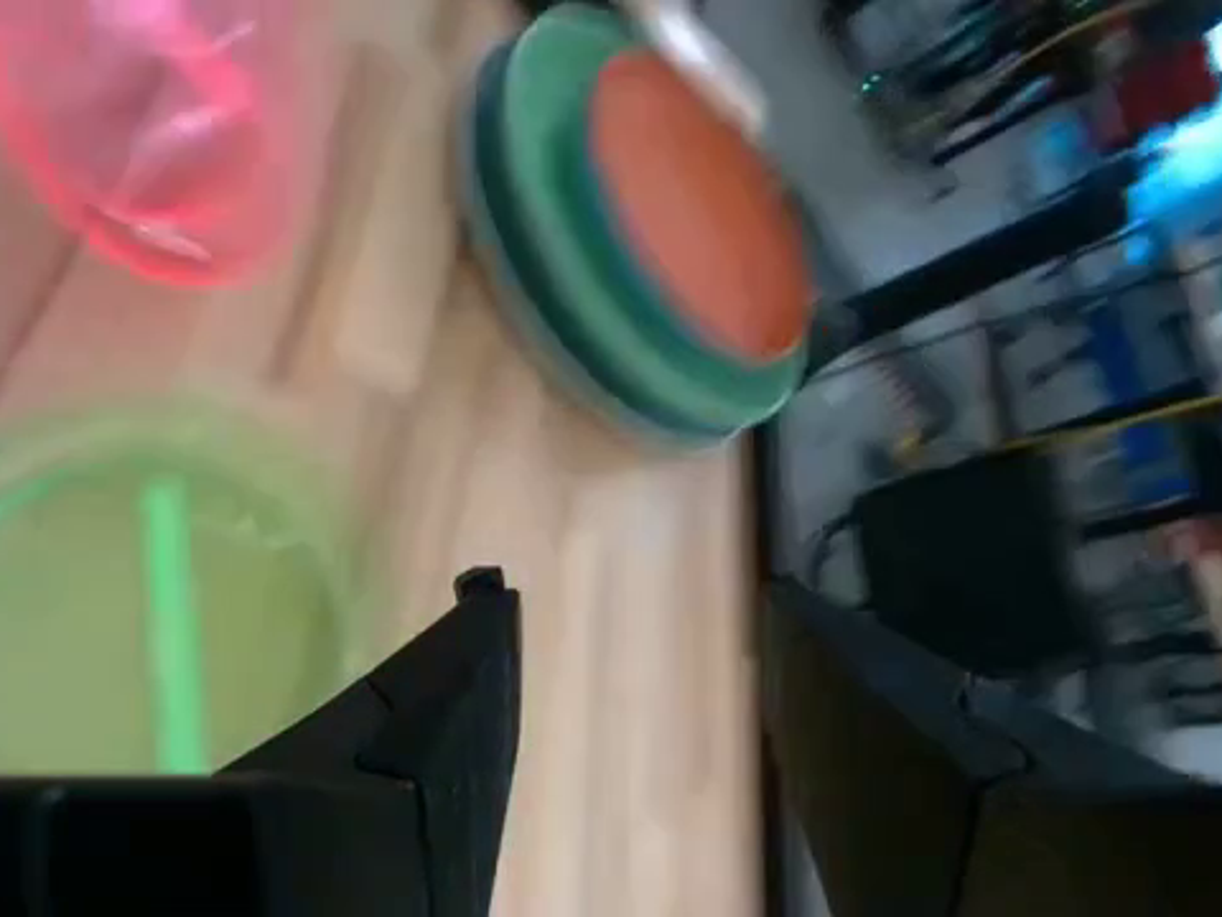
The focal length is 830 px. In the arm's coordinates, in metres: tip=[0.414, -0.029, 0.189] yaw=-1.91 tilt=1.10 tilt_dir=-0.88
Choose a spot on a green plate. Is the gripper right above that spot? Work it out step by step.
Green plate: pixel (568, 233)
Spot straight below the gripper: (104, 766)
Error right in the picture ≈ 0.123 m
Error up in the picture ≈ 0.248 m
Picture right, in the arm's axes = (cos(yaw), sin(yaw)) = (cos(-1.91), sin(-1.91)) = (-0.333, -0.943)
Picture up, in the arm's axes = (-sin(yaw), cos(yaw)) = (0.943, -0.333)
Move = error right * picture right + error up * picture up = 0.123 * (-0.333, -0.943) + 0.248 * (0.943, -0.333) = (0.193, -0.199) m
Target = tip + move = (0.414, -0.029) + (0.193, -0.199) = (0.607, -0.228) m
Length of the move = sqrt(0.193^2 + (-0.199)^2) = 0.277 m
Lined up (within 0.02 m)? 0.277 >= 0.02, so no
